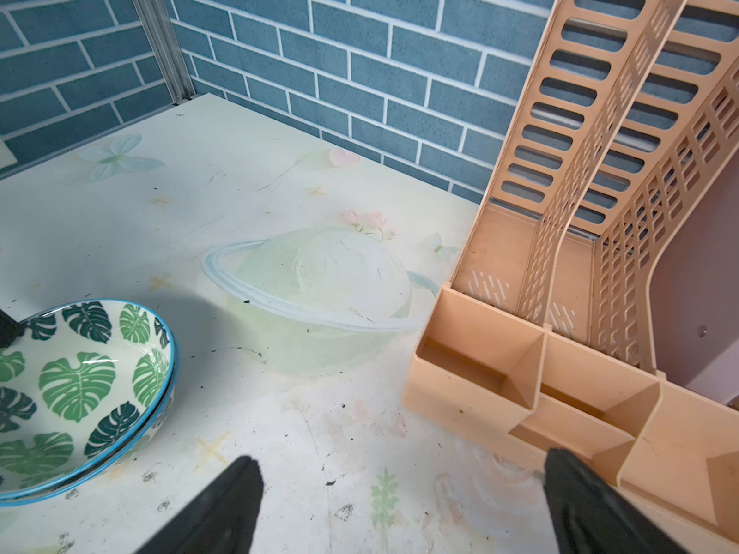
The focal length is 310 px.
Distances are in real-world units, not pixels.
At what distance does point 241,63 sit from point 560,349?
2.099 feet

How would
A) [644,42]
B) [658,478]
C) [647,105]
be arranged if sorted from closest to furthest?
[658,478], [644,42], [647,105]

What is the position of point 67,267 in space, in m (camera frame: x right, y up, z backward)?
(-0.322, 0.008, -0.362)

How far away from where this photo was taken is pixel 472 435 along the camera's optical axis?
24.4cm

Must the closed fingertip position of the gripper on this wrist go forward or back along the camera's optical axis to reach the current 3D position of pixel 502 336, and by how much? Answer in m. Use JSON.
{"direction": "forward", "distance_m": 0.152}

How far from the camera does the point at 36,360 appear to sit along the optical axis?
244 mm

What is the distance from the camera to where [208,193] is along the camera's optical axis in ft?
1.49

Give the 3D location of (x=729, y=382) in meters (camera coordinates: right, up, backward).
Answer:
(0.242, -0.065, -0.187)

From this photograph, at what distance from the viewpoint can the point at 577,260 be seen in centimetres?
40.8

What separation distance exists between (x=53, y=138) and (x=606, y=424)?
0.80 metres

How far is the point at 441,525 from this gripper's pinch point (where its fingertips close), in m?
0.18

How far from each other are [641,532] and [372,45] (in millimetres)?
513

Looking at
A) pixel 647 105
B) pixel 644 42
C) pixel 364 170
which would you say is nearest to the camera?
pixel 644 42

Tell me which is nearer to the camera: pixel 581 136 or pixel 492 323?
pixel 492 323

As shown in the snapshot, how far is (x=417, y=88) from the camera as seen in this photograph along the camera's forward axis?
438mm

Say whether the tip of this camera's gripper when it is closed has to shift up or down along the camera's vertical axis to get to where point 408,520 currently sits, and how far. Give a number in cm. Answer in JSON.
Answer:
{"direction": "down", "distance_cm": 11.8}

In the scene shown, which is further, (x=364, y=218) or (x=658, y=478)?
(x=364, y=218)

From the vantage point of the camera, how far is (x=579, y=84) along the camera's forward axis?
1.066ft

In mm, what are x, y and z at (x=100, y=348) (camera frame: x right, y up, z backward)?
(-213, -54, -265)

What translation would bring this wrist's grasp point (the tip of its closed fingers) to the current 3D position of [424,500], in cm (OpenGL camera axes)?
(3.6, -10.9, -14.2)

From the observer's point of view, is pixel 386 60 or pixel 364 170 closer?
pixel 386 60

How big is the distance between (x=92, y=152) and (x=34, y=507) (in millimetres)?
451

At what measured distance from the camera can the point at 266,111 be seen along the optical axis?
1.993 ft

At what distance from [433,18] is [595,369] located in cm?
39.9

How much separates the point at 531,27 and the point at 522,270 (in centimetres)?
25.5

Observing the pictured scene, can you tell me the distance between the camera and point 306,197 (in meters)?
0.46

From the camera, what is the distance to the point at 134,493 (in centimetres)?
23.7
